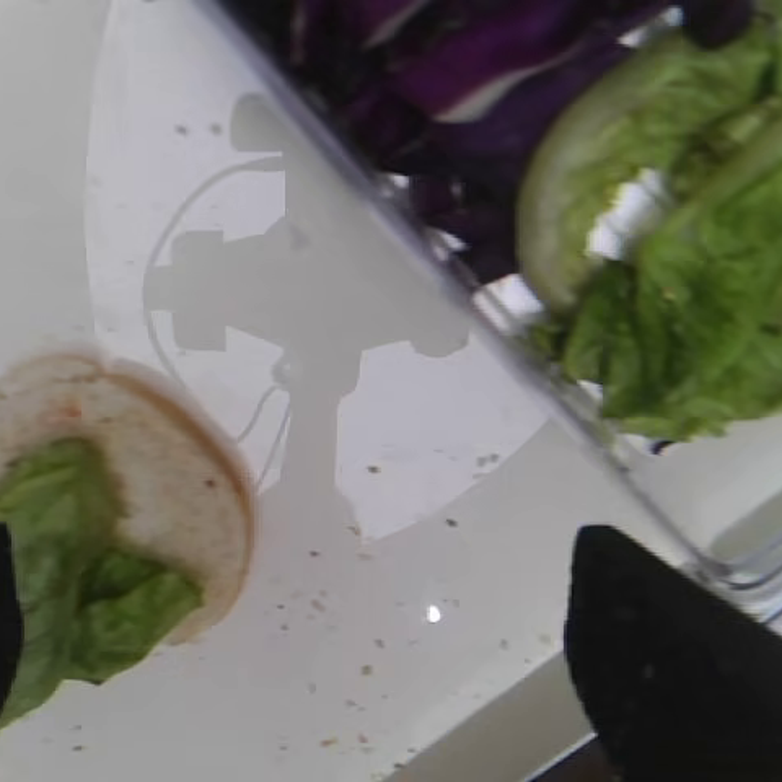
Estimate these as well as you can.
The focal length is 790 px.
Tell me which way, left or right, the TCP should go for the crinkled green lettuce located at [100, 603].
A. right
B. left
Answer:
B.
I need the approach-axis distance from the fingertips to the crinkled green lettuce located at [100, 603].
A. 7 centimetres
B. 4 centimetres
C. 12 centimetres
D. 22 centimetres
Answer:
A.
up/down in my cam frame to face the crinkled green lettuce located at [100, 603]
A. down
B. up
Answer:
A.
